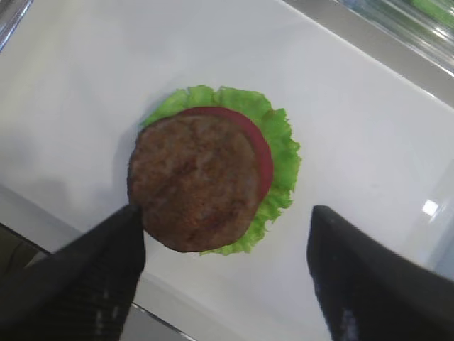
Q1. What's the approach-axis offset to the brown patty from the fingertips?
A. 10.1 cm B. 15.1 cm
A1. A

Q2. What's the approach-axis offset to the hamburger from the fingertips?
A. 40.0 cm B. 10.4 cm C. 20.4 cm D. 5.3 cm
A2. B

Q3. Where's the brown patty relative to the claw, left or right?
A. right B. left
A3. B

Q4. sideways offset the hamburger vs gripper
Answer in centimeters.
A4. left 0.8 cm

